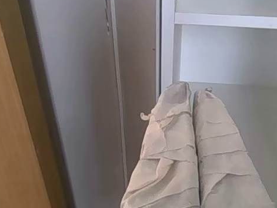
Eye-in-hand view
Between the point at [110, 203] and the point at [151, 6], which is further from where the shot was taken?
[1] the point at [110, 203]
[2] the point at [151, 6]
1

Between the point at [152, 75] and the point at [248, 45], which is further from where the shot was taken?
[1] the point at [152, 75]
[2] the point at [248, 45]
2

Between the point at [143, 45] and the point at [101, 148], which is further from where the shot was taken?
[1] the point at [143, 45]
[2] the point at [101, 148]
2

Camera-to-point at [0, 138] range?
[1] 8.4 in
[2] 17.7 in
2

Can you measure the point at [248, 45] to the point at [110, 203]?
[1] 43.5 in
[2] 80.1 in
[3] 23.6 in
3

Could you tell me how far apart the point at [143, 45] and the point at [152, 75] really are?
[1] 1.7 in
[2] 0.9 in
1

